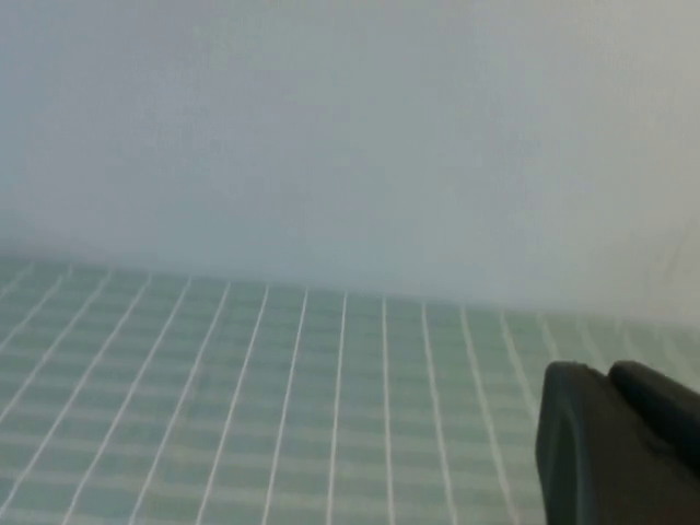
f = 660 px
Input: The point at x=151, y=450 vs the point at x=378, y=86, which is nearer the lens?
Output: the point at x=151, y=450
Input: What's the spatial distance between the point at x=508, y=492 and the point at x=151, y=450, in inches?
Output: roughly 10.9 inches
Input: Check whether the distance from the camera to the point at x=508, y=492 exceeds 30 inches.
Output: no
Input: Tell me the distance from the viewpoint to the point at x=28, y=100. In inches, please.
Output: roughly 25.5 inches
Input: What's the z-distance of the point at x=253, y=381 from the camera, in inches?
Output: roughly 23.7 inches
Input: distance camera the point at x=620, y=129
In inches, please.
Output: roughly 25.8 inches
